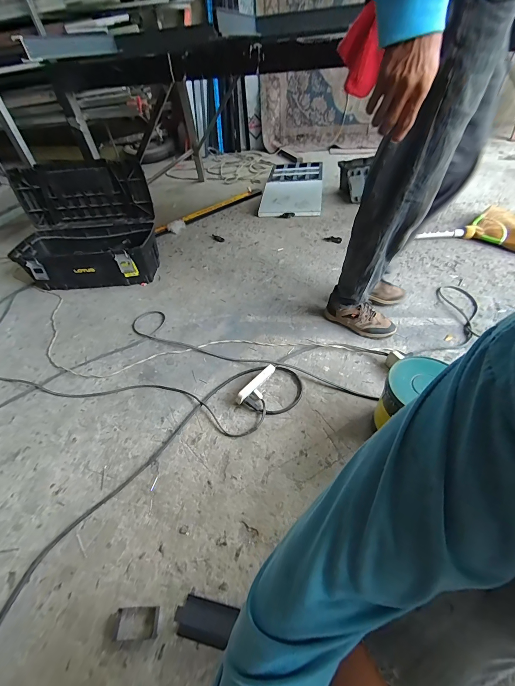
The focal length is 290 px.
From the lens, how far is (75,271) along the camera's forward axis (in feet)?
4.221

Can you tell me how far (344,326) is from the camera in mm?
1057

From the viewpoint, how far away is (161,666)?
49.6 centimetres

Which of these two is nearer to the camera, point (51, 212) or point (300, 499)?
point (300, 499)

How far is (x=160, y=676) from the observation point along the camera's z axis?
1.601 ft

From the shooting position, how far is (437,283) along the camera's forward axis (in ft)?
3.940

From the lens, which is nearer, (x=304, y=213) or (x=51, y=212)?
(x=51, y=212)

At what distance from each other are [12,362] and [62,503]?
25.58 inches

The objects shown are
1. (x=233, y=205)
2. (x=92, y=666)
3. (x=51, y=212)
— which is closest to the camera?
(x=92, y=666)

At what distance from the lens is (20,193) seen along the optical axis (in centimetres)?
134.2

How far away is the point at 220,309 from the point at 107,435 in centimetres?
62.1

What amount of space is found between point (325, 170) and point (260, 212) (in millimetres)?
973

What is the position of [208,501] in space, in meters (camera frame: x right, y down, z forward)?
(-0.118, 0.378, 0.680)

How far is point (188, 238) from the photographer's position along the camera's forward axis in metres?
1.672

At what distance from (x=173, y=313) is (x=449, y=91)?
3.369ft

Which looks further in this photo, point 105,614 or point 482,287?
point 482,287

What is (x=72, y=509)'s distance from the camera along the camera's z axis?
685 millimetres

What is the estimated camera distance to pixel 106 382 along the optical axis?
3.150 ft

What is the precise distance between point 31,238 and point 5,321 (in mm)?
435

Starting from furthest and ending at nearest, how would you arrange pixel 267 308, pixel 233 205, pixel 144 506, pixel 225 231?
pixel 233 205 → pixel 225 231 → pixel 267 308 → pixel 144 506

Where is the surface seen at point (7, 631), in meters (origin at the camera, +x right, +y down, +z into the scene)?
(-0.478, 0.552, 0.544)

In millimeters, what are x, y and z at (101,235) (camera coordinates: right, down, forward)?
(-772, -533, 1429)

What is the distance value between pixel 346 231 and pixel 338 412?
3.662ft
